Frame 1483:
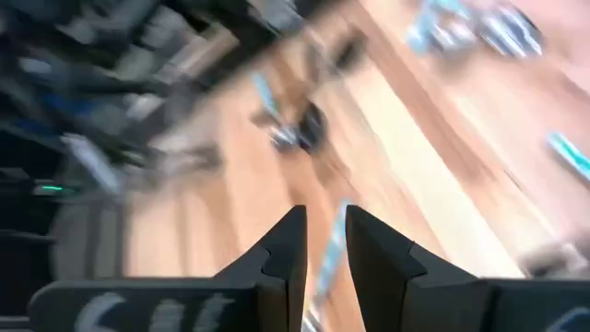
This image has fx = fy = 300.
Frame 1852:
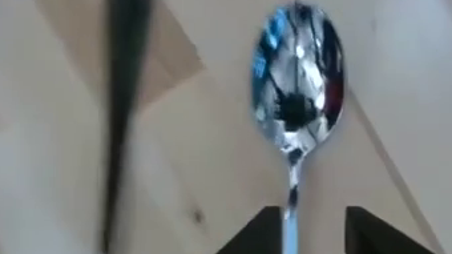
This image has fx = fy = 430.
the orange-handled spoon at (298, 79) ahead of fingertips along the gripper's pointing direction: 0.054 metres
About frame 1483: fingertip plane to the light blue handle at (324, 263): 0.171 metres
